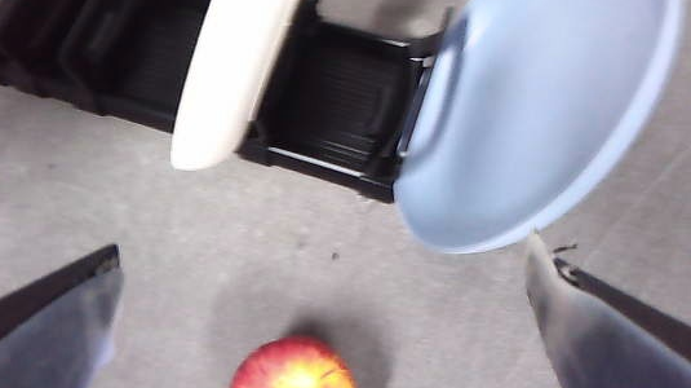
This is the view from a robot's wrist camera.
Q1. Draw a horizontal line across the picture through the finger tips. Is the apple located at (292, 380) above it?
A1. no

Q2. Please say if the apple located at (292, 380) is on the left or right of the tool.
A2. left

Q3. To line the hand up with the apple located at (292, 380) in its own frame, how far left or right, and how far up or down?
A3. 19mm to the left; 150mm down

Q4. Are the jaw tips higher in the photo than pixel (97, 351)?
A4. yes

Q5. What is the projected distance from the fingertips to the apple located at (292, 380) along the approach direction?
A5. 124mm

